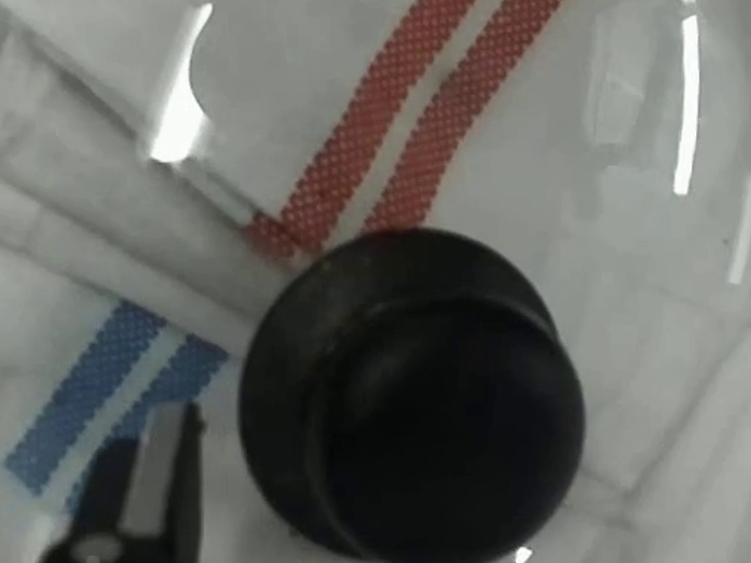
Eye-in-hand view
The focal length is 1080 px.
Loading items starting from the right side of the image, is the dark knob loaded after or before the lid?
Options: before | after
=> before
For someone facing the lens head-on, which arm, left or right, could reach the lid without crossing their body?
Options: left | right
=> right
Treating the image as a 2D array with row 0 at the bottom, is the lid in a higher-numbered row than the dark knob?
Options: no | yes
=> yes
